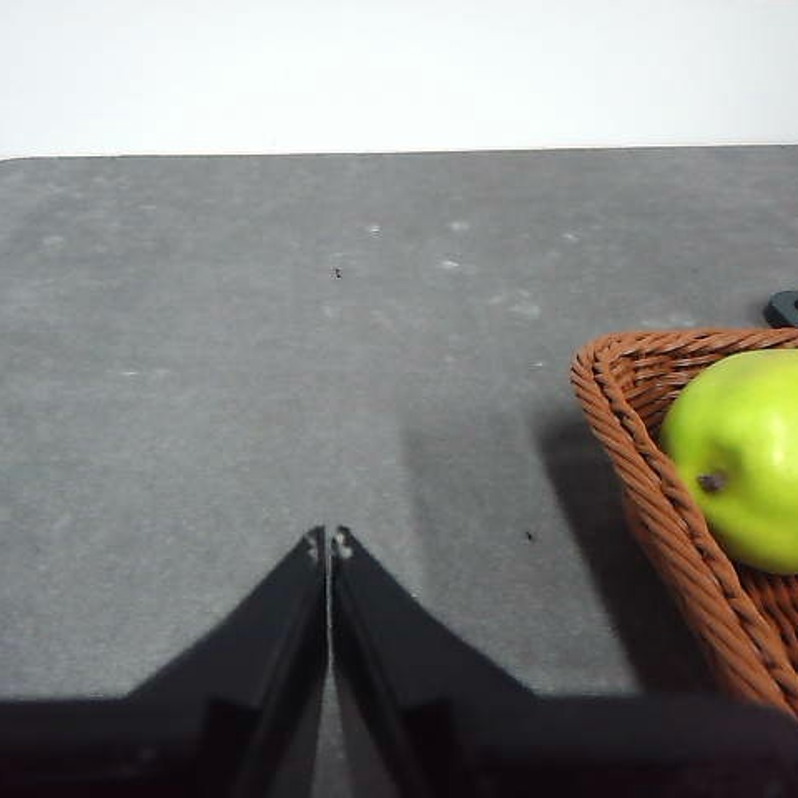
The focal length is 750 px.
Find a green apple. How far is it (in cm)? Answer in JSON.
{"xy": [753, 433], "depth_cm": 23.1}
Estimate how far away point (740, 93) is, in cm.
72.0
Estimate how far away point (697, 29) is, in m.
0.687
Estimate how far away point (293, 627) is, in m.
0.094
